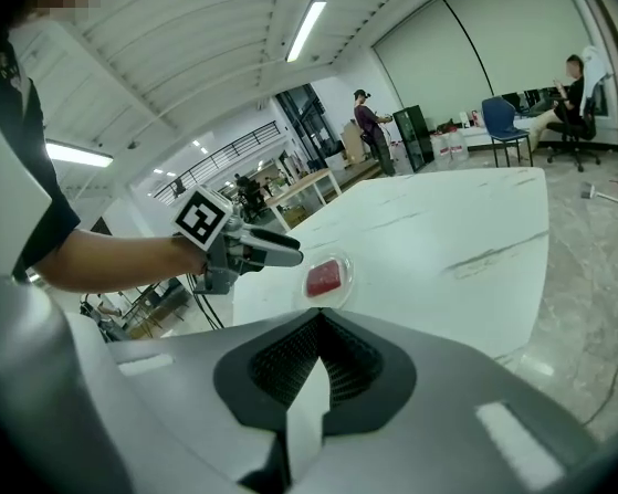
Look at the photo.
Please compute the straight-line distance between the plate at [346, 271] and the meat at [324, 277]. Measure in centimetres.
around 4.3 cm
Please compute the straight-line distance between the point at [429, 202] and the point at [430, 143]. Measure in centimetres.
around 321.4 cm
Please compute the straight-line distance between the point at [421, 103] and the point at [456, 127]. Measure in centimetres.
around 96.7 cm
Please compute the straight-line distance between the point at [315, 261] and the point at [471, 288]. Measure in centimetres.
around 29.7 cm
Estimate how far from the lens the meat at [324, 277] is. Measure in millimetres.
around 308 mm
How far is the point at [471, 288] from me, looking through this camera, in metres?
around 0.147 m
